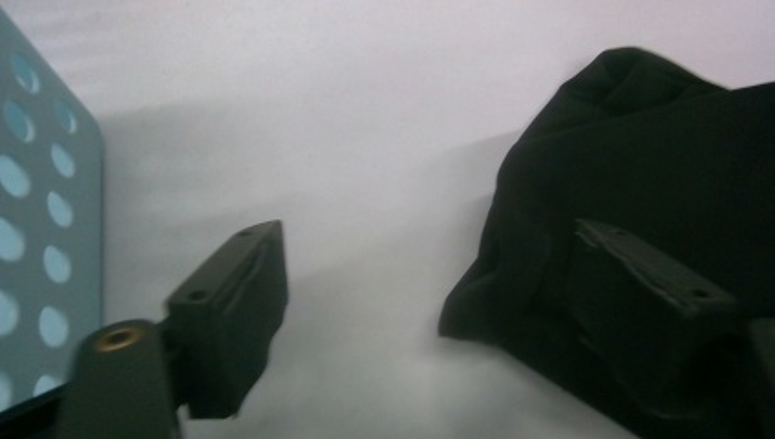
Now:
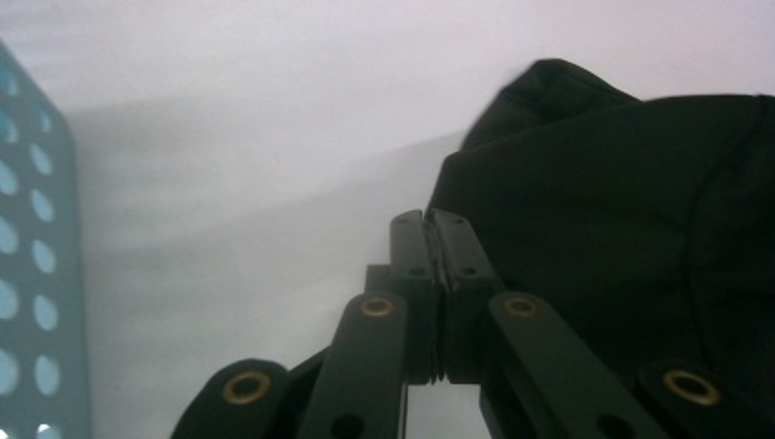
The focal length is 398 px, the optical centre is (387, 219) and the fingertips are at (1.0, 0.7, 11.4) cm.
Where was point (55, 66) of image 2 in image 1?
[91, 72]
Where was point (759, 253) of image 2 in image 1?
out of view
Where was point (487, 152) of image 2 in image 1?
[556, 142]
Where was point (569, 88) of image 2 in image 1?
[645, 80]
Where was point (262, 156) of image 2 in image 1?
[298, 159]
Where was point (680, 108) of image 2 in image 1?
out of view
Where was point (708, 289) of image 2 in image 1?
out of view
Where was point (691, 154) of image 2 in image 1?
out of view
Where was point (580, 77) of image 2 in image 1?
[658, 67]
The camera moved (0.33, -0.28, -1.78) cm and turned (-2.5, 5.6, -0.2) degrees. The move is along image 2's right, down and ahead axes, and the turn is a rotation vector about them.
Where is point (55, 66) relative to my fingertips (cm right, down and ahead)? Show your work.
Same point in image 1: (91, 72)
Lens distortion: small
Corrected for the turn = (91, 72) rotated by (2.5, -5.6, 0.2) degrees = (20, 37)
Disparity in x = 20 - 55 = -35 px
Pixels from centre = 20 - 387 = -367 px
Depth = (focal length · move right - pixels from centre · move ahead) / disparity = (398 · 0.33 - (-367) · (-1.78)) / (-35) = (131.34 - 653.26) / (-35) = -521.92 / (-35) = 14.9 cm
Right of the camera ≈ -12.6 cm
Down from the camera ≈ -5.8 cm
Offset = (right, down, depth) - fingertips = (-12.6, -5.8, 14.9) - (1.0, 0.7, 11.4) = (-13.6, -6.5, 3.5) cm
Between the fingers? no
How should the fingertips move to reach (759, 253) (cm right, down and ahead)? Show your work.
Same point in image 1: out of view, so can't triangulate
Depth ≈ 16.9 cm
Right of the camera = (x - centre x) · depth / focal length = (759 - 387) · 16.9 / 398 = 15.8 cm
Down from the camera = (y - centre y) · depth / focal length = (253 - 219) · 16.9 / 398 = 1.4 cm
Offset = (right, down, depth) - fingertips = (15.8, 1.4, 16.9) - (1.0, 0.7, 11.4) = (14.8, 0.7, 5.5) cm
Between the fingers? no
